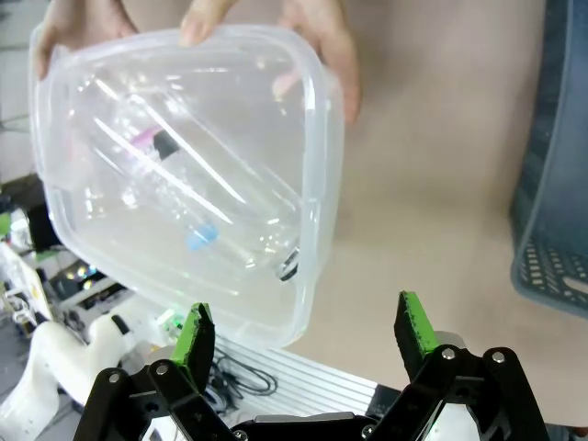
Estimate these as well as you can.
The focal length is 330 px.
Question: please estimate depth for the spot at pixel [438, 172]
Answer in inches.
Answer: 13.1

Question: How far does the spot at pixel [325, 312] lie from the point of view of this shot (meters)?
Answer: 0.461

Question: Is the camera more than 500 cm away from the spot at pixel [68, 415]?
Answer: no

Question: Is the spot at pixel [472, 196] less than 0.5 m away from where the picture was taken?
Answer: yes

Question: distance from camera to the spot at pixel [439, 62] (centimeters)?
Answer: 29.3

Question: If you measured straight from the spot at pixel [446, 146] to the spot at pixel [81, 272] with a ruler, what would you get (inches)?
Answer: 103.9

